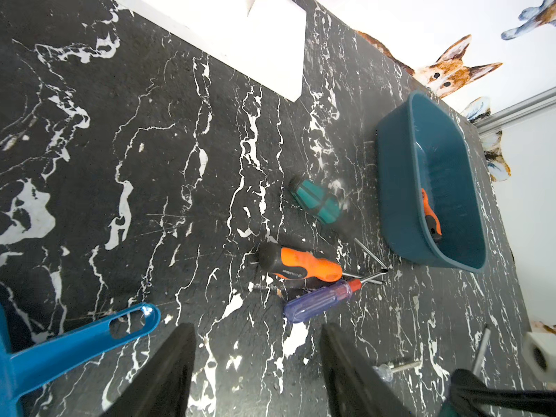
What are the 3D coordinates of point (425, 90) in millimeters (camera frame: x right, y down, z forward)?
(340, -258, 567)

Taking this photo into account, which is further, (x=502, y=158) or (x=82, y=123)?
(x=502, y=158)

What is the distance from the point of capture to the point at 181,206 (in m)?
0.200

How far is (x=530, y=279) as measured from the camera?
0.640 m

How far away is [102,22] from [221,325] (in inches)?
10.74

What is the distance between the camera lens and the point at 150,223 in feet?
0.600

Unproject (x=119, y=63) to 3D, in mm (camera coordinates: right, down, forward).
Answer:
(-143, -122, 196)

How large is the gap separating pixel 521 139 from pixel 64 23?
0.978 m

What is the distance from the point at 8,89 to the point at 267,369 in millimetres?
289

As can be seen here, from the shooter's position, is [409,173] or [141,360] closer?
[141,360]

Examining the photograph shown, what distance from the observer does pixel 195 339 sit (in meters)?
0.087

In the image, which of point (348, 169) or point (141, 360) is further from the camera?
point (348, 169)

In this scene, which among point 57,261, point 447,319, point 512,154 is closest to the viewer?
point 57,261

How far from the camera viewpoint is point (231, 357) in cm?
19.7

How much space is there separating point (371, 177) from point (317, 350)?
241 mm

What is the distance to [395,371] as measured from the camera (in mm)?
301

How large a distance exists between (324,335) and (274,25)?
0.335 metres

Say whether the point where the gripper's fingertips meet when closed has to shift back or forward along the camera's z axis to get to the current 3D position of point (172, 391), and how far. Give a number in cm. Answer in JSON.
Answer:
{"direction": "back", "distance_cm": 2.9}

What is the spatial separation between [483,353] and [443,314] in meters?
0.120

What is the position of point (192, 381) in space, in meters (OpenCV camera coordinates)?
(-0.066, 0.125, 0.177)

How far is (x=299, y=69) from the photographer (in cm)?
30.6

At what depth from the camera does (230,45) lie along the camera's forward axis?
250mm

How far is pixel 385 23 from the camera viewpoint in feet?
1.547

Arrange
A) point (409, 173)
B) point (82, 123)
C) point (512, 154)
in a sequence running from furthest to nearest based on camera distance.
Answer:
1. point (512, 154)
2. point (409, 173)
3. point (82, 123)

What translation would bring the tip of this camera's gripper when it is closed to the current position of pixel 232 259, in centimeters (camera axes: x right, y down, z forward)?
(-3.6, -0.5, 12.1)

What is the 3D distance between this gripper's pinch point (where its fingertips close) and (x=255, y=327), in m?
0.131

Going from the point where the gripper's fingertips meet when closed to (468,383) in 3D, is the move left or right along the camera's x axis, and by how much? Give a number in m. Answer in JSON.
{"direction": "right", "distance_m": 0.173}
